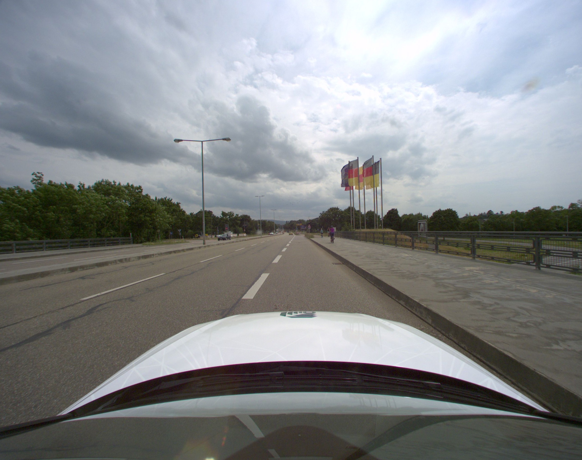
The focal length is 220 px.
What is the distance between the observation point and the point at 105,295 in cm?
538

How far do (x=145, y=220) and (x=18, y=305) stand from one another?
35093mm

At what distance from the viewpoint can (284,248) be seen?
18499mm

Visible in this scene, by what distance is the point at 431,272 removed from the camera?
6.40 meters

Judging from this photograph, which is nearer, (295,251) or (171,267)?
(171,267)

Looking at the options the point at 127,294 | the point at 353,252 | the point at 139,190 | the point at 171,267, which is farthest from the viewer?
the point at 139,190

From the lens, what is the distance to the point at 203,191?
21.2m

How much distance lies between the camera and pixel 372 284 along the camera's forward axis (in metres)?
6.20

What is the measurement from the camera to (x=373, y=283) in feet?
20.1

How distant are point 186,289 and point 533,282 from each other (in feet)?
27.5

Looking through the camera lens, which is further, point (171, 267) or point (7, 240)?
point (7, 240)

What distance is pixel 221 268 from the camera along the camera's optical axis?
9124mm

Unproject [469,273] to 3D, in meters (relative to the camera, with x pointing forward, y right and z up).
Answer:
(6.05, 4.85, -1.22)

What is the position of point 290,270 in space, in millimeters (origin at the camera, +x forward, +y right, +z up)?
(8565, -169, -1615)

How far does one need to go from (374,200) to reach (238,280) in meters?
53.4

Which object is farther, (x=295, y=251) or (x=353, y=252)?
(x=295, y=251)

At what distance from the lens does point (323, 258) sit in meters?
12.0

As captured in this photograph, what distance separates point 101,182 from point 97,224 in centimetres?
702

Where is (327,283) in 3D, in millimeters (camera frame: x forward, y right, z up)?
(6366, 953, -1579)

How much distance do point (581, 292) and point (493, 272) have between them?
1.90 m

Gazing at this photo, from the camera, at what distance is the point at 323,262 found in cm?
1051

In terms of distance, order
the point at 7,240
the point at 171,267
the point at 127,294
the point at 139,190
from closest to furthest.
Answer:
1. the point at 127,294
2. the point at 171,267
3. the point at 7,240
4. the point at 139,190

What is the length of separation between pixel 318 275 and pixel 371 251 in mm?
6188
